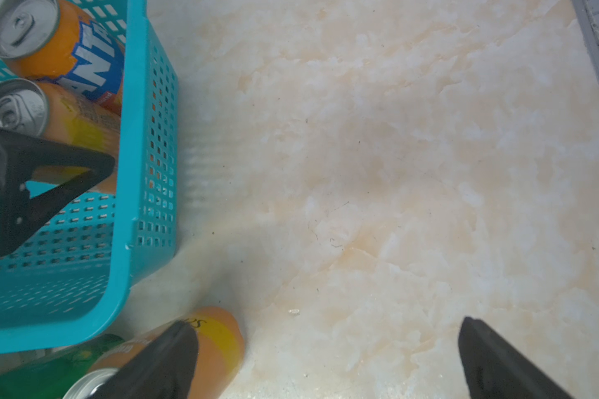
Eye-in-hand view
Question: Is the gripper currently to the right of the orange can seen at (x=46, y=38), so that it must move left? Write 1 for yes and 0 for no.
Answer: 1

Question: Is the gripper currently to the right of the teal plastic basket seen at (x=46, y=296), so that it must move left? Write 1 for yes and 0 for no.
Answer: 1

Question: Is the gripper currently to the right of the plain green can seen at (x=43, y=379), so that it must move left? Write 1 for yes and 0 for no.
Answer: 1

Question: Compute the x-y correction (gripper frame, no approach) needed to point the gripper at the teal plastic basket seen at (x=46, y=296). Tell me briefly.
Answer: Shift 217 mm left and 90 mm down.

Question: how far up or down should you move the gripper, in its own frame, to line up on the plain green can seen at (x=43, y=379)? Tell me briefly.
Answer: The gripper should go 112 mm down.

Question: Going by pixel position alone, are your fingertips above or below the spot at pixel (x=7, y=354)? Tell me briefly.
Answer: In the picture, the fingertips are above the spot at pixel (x=7, y=354).

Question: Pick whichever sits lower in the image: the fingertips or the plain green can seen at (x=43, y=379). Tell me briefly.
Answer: In the image, the plain green can seen at (x=43, y=379) appears lower than the fingertips.

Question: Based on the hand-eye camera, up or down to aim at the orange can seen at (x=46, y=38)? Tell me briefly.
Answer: Up, in the image.

